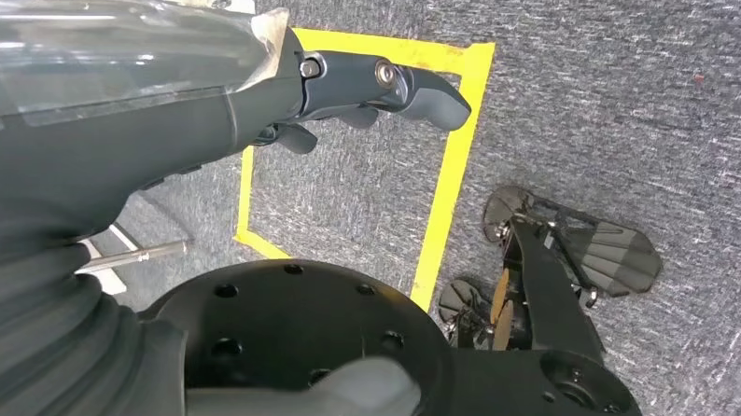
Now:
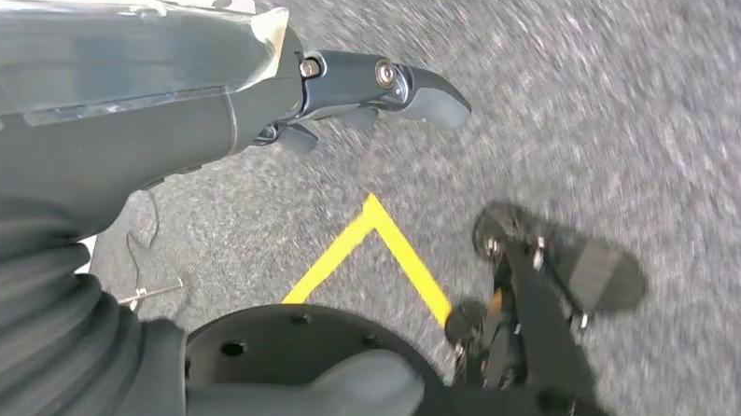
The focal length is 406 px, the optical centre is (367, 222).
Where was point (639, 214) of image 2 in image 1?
[653, 195]
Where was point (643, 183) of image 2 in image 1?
[657, 162]
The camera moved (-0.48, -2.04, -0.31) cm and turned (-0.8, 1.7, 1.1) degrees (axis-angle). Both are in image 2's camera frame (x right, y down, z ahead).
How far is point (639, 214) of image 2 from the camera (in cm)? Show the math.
Same point in image 1: (653, 195)
Lens distortion: small
Corrected for the turn = (653, 195) rotated by (0.8, -1.7, -1.1) degrees = (635, 185)
Parallax in y = 185 − 214 = -29 px
Pixels from centre = 185 − 222 = -37 px
Depth = (focal length × move down − pixels from centre × move ahead) / parallax = (406 × (-2.04) − (-37) × (-0.31)) / (-29) = (-828.24 − 11.47) / (-29) = -839.71 / (-29) = 29.0 cm
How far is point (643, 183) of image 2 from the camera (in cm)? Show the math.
Same point in image 1: (657, 162)
Lens distortion: small
Corrected for the turn = (657, 162) rotated by (0.8, -1.7, -1.1) degrees = (639, 152)
Parallax in y = 152 − 183 = -31 px
Pixels from centre = 152 − 222 = -70 px
Depth = (focal length × move down − pixels from centre × move ahead) / parallax = (406 × (-2.04) − (-70) × (-0.31)) / (-31) = (-828.24 − 21.7) / (-31) = -849.94 / (-31) = 27.4 cm
